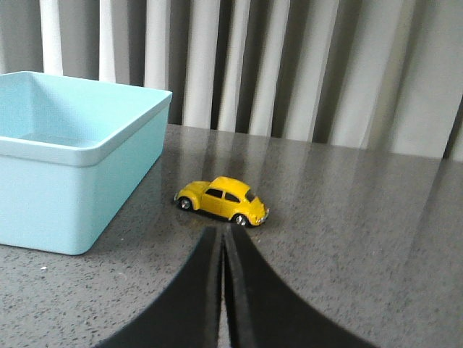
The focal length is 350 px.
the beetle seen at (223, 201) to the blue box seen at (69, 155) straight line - 0.182 m
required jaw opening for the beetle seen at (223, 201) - 0.047 m
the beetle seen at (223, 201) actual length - 0.107 m
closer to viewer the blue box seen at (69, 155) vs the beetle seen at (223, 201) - the blue box
